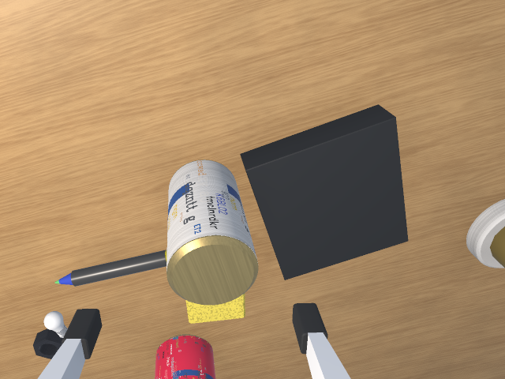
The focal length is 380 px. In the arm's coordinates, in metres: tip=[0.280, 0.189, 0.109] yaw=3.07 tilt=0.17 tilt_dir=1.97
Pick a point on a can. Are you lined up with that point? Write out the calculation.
Can: at (208, 235)
Spot straight below the gripper: (185, 130)
Offset right in the picture ≈ 0.011 m
Offset up in the picture ≈ -0.029 m
Picture right, in the arm's axes = (cos(yaw), sin(yaw)) = (cos(3.07), sin(3.07)) = (-0.997, 0.072)
Picture up, in the arm's axes = (-sin(yaw), cos(yaw)) = (-0.072, -0.997)
Move = offset right × picture right + offset up × picture up = 0.011 × (-0.997, 0.072) + (-0.029) × (-0.072, -0.997) = (-0.009, 0.030) m
New position = tip + move = (0.280, 0.189) + (-0.009, 0.030) = (0.271, 0.219) m
Distance to move = √((-0.009)² + 0.030²) = 0.031 m
Lined up (within 0.02 m)? 0.031 ≥ 0.02, so no
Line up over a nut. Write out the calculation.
Nut: at (46, 347)
Spot straight below the gripper: (185, 130)
Offset right in the picture ≈ -0.185 m
Offset up in the picture ≈ -0.268 m
Picture right, in the arm's axes = (cos(yaw), sin(yaw)) = (cos(3.07), sin(3.07)) = (-0.997, 0.072)
Picture up, in the arm's axes = (-sin(yaw), cos(yaw)) = (-0.072, -0.997)
Move = offset right × picture right + offset up × picture up = -0.185 × (-0.997, 0.072) + (-0.268) × (-0.072, -0.997) = (0.204, 0.254) m
New position = tip + move = (0.280, 0.189) + (0.204, 0.254) = (0.484, 0.443) m
Distance to move = √(0.204² + 0.254²) = 0.326 m
Already lined up (within 0.02 m)? 0.326 ≥ 0.02, so no
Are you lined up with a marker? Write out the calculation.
Marker: at (115, 269)
Spot straight below the gripper: (185, 130)
Offset right in the picture ≈ -0.082 m
Offset up in the picture ≈ -0.144 m
Picture right, in the arm's axes = (cos(yaw), sin(yaw)) = (cos(3.07), sin(3.07)) = (-0.997, 0.072)
Picture up, in the arm's axes = (-sin(yaw), cos(yaw)) = (-0.072, -0.997)
Move = offset right × picture right + offset up × picture up = -0.082 × (-0.997, 0.072) + (-0.144) × (-0.072, -0.997) = (0.092, 0.138) m
New position = tip + move = (0.280, 0.189) + (0.092, 0.138) = (0.372, 0.327) m
Distance to move = √(0.092² + 0.138²) = 0.166 m
Lined up (within 0.02 m)? 0.166 ≥ 0.02, so no
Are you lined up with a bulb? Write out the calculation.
Bulb: at (55, 323)
Spot straight below the gripper: (185, 130)
Offset right in the picture ≈ -0.160 m
Offset up in the picture ≈ -0.214 m
Picture right, in the arm's axes = (cos(yaw), sin(yaw)) = (cos(3.07), sin(3.07)) = (-0.997, 0.072)
Picture up, in the arm's axes = (-sin(yaw), cos(yaw)) = (-0.072, -0.997)
Move = offset right × picture right + offset up × picture up = -0.160 × (-0.997, 0.072) + (-0.214) × (-0.072, -0.997) = (0.175, 0.202) m
New position = tip + move = (0.280, 0.189) + (0.175, 0.202) = (0.455, 0.391) m
Distance to move = √(0.175² + 0.202²) = 0.267 m
Lined up (within 0.02 m)? 0.267 ≥ 0.02, so no
